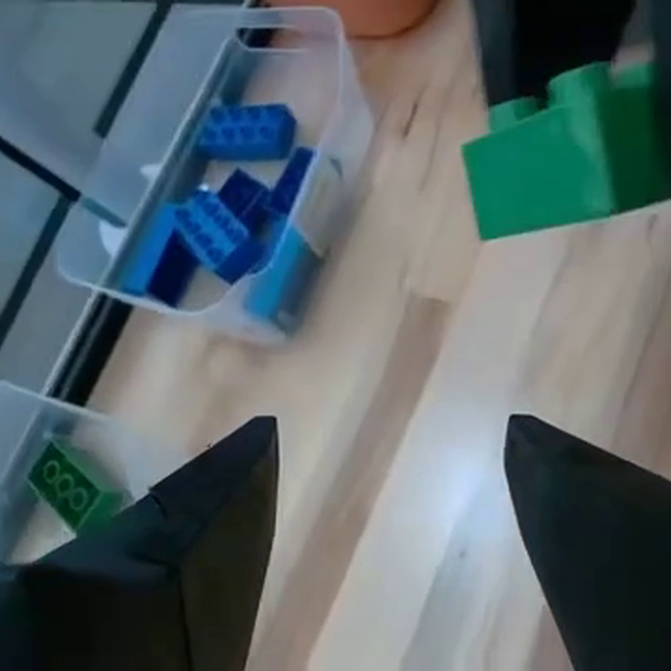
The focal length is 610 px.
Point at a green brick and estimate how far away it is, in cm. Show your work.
Position in the image: (71, 483)
Edge pixels: (53, 507), (96, 465)
Span in the image = √((96 - 53)² + (507 - 465)²) = 60 px
Real span ≈ 3.7 cm
Depth = focal length · real span / span in the image = 610 · 3.7 / 60 = 37.6 cm
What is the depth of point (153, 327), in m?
0.43
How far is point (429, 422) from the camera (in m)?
0.33
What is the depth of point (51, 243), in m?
1.85
